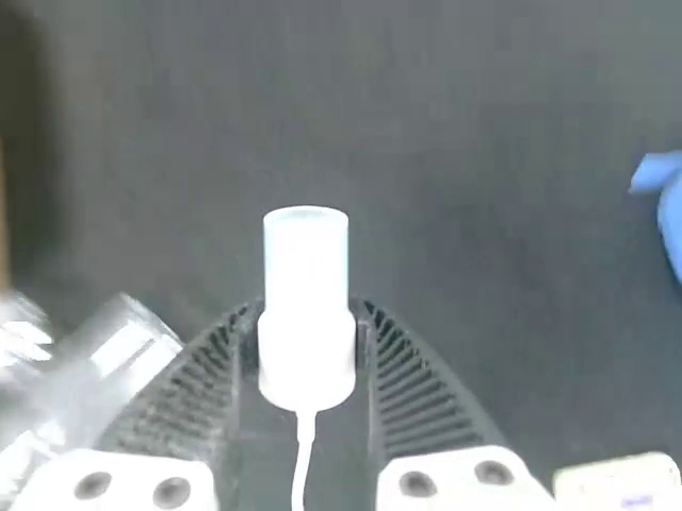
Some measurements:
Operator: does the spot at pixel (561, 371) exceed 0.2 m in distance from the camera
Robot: yes
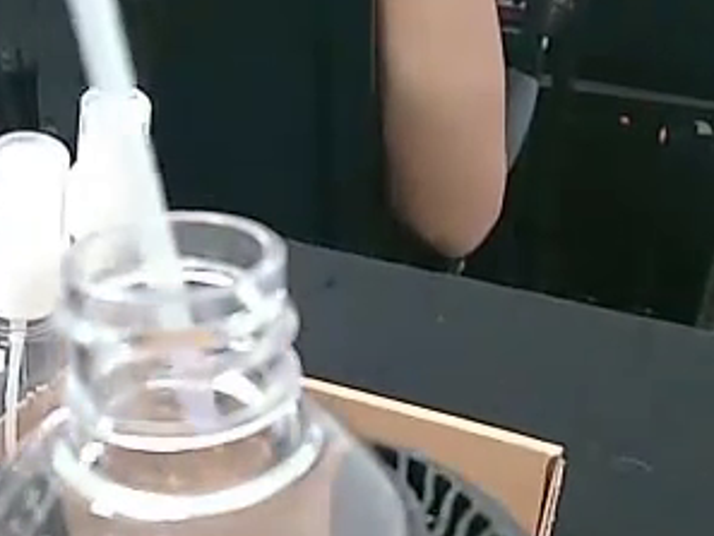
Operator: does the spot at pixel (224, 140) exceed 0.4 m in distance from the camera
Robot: yes
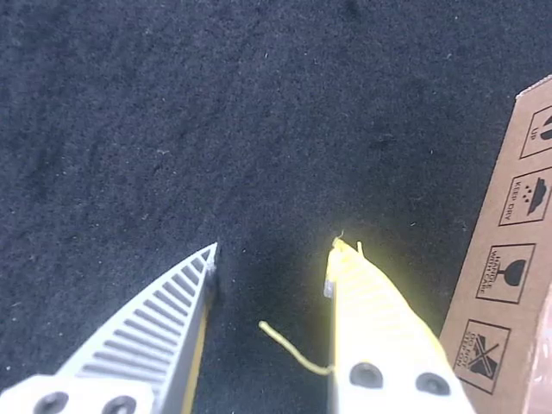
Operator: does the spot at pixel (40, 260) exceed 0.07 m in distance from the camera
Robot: yes
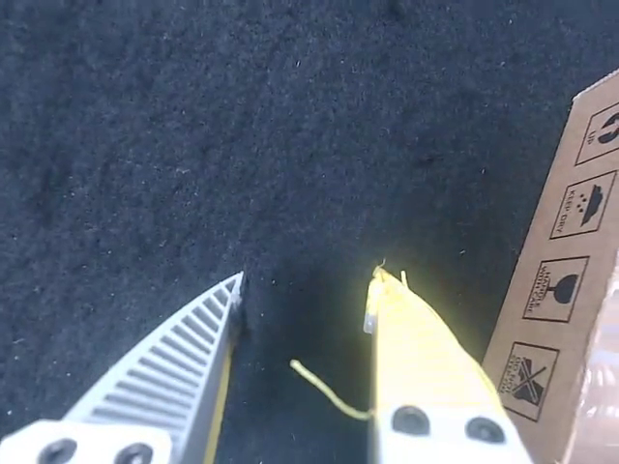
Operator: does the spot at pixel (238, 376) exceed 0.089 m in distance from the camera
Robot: yes
